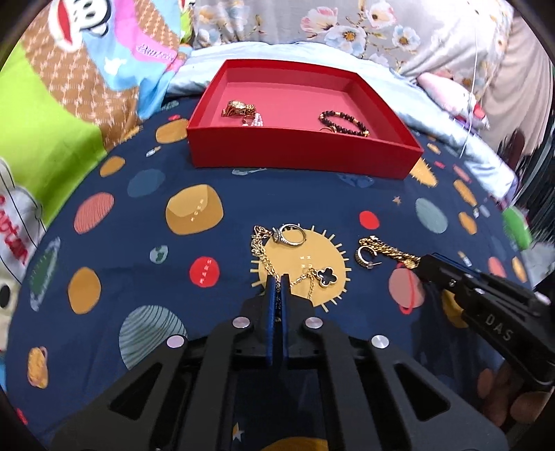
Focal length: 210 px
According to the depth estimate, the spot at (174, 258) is 12.9 cm from the camera.
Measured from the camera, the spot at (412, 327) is 11.5 cm away.
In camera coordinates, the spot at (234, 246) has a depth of 14.2 cm.
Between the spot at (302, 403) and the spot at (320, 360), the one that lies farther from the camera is the spot at (302, 403).
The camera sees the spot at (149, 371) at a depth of 4.7 cm.
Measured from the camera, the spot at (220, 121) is 24.1 cm away.
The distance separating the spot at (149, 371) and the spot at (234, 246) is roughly 10.1 cm.
